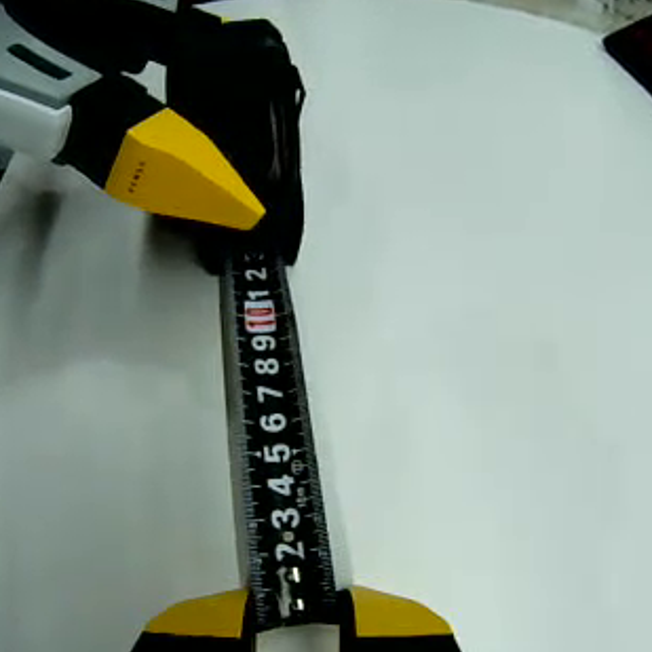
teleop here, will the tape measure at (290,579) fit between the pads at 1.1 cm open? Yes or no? No.
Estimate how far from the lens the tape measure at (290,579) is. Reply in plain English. The distance from the camera to the tape measure at (290,579) is 4.2 in.
